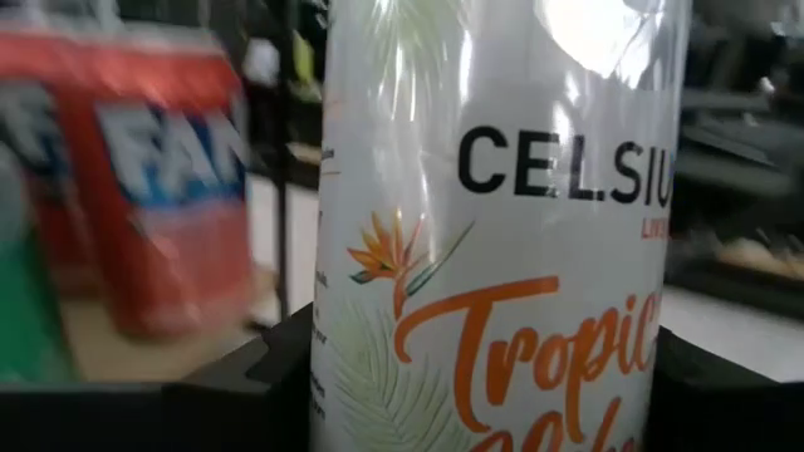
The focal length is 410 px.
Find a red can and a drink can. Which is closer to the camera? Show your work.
Red can: pixel (152, 114), depth ≈ 13.8 cm
Drink can: pixel (500, 117), depth ≈ 5.3 cm
Depths: 5.3 < 13.8
Closer: drink can
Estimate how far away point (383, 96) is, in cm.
5.6
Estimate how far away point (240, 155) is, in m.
0.172
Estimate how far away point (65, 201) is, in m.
0.179
